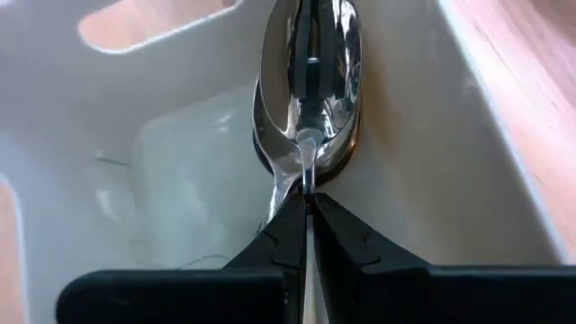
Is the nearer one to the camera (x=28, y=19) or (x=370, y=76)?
(x=370, y=76)

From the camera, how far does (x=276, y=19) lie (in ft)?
0.359

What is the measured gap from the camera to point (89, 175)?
16.0 cm

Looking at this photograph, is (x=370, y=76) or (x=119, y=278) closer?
(x=119, y=278)

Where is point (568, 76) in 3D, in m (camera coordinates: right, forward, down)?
(0.126, 0.129, -0.037)

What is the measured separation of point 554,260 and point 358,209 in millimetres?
80

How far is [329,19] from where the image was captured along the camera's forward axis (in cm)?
10.6

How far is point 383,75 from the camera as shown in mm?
142

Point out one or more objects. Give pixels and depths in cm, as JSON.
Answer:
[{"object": "shiny metal spoon", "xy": [308, 82], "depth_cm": 10.6}]

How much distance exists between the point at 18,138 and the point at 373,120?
8.09 inches

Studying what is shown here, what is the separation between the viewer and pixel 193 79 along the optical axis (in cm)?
16.0

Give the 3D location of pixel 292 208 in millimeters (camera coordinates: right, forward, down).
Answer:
(2, 93, 15)

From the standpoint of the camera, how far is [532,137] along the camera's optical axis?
0.417ft

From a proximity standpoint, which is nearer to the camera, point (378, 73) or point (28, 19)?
point (378, 73)

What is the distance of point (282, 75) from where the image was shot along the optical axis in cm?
10.8

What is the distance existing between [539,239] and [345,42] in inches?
4.46

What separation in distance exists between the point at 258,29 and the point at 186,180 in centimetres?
8.9

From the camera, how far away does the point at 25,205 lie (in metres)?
0.164
